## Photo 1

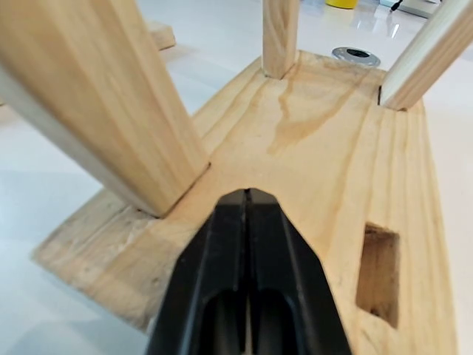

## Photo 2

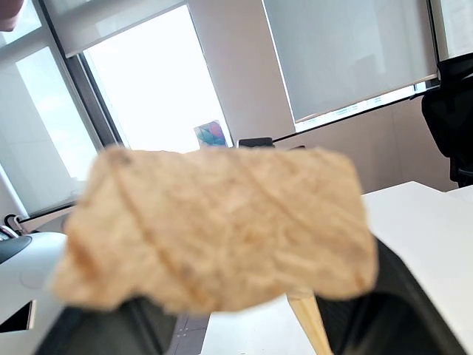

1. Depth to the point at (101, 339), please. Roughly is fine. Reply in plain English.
Looks like 55 millimetres.
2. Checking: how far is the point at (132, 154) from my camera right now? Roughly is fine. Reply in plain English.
66 millimetres from the camera.
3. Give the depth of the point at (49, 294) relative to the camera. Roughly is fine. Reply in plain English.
I'd say 174 millimetres.
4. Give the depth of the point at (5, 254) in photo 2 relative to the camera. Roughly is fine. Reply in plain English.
The camera is 188 millimetres from the point at (5, 254) in photo 2.
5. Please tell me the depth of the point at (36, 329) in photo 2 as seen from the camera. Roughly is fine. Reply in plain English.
Looks like 158 millimetres.
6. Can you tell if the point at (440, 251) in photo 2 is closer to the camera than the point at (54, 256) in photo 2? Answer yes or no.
no
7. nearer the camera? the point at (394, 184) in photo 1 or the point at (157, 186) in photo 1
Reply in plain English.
The point at (157, 186) in photo 1, it seems.
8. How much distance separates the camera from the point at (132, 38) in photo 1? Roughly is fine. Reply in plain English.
The camera is 71 millimetres from the point at (132, 38) in photo 1.
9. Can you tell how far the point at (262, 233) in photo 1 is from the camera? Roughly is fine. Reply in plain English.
Its depth is about 68 millimetres.
